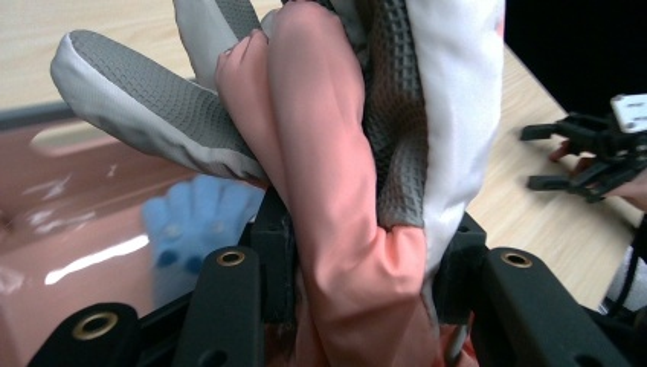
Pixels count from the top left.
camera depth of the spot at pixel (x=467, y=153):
2.7 inches.
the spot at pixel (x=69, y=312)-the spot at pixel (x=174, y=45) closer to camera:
The spot at pixel (x=69, y=312).
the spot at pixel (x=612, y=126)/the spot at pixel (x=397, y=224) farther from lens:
The spot at pixel (x=612, y=126).
